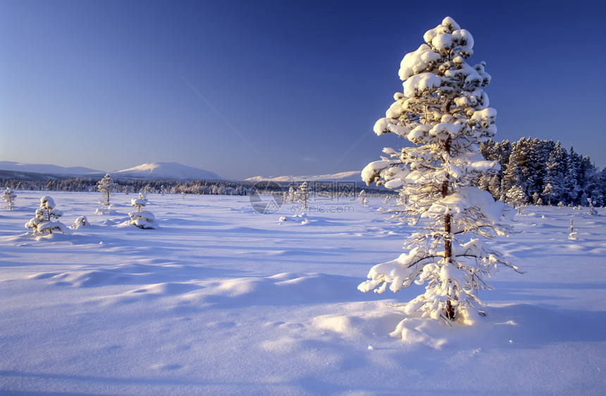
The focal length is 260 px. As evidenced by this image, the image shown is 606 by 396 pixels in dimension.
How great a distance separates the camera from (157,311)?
5.38m

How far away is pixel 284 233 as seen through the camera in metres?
21.2

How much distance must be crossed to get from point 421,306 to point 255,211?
42.4m

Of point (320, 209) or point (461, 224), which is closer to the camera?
point (461, 224)

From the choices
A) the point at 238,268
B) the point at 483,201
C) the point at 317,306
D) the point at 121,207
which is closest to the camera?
the point at 483,201

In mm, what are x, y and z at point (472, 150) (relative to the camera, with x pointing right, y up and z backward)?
(3092, 868, -4727)

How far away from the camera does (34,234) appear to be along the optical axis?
15.1m

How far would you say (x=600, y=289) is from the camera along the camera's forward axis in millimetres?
7953

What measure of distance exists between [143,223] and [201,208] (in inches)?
1126

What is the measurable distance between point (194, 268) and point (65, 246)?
346 inches

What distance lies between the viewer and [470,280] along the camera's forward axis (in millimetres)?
4637

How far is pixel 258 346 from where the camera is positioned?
13.5ft

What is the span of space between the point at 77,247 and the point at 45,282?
7.66 m

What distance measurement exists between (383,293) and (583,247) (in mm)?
16723

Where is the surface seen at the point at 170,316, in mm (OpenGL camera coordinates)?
(-2650, -2369, -5168)

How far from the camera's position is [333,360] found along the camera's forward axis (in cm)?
369

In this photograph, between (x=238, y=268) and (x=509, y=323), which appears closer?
(x=509, y=323)

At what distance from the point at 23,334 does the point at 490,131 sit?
8.47m

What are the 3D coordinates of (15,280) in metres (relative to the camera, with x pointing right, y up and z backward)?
(-7.82, -2.25, -7.05)

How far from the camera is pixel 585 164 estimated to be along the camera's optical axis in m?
58.5

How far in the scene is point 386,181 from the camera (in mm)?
4941

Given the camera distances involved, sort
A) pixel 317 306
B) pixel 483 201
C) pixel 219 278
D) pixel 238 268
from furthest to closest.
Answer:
pixel 238 268 → pixel 219 278 → pixel 317 306 → pixel 483 201

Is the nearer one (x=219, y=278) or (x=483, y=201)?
(x=483, y=201)
